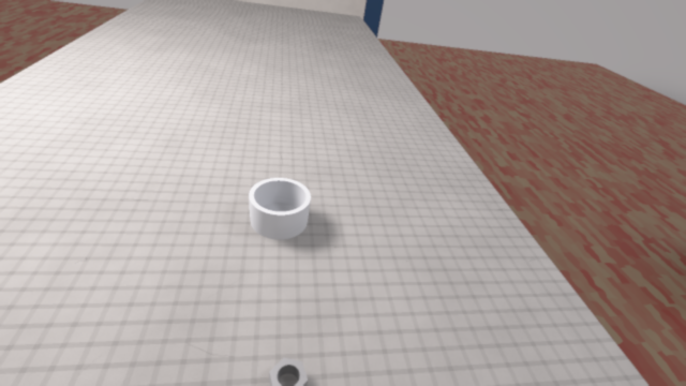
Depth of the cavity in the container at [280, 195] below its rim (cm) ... 2.5
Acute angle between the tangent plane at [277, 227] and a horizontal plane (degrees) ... 88
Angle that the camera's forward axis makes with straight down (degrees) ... 54
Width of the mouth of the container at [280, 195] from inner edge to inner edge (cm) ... 4.4
